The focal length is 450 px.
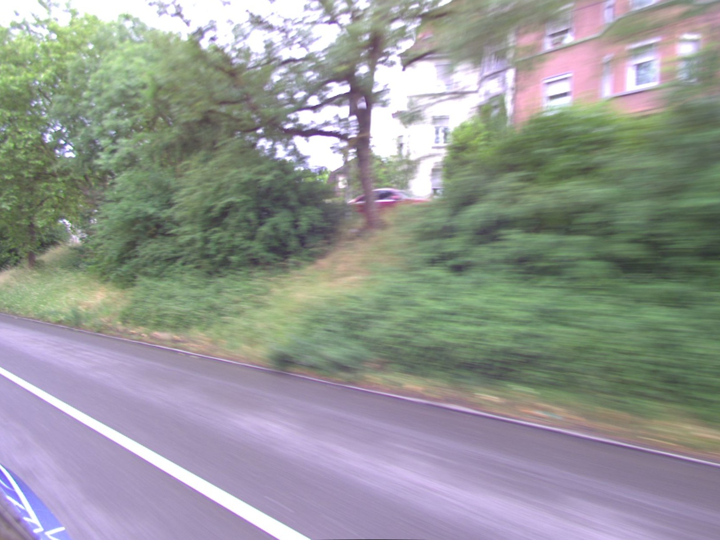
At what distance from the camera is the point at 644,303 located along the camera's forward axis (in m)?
5.40

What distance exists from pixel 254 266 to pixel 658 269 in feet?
31.8

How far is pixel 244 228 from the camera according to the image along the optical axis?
12.6 m

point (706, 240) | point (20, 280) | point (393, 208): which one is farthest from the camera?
point (20, 280)

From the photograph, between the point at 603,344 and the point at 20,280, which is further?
the point at 20,280

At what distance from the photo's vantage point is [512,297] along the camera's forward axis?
6.23 m

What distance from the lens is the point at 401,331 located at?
6.62 m

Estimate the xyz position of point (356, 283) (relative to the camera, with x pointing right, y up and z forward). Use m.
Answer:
(-0.07, -0.31, 10.47)

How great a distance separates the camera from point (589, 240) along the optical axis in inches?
253

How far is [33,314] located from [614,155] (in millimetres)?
21603

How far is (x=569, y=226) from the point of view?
7175 millimetres

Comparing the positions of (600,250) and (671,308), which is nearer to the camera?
(671,308)

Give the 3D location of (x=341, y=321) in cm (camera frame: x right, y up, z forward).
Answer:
(-33, -92, 819)

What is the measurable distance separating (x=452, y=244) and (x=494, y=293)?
156 centimetres

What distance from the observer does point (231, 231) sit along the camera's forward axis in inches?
469

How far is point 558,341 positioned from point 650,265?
1.86 meters

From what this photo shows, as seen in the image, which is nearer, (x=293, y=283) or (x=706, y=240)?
(x=706, y=240)

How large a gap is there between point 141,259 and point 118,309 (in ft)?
13.3

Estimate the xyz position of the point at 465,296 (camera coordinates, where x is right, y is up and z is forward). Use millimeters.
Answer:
(1473, -359, 6233)

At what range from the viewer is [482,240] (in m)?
7.66

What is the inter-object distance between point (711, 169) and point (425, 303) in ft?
13.0

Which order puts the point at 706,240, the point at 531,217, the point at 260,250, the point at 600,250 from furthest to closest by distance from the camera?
the point at 260,250
the point at 531,217
the point at 600,250
the point at 706,240

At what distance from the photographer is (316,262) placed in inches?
506
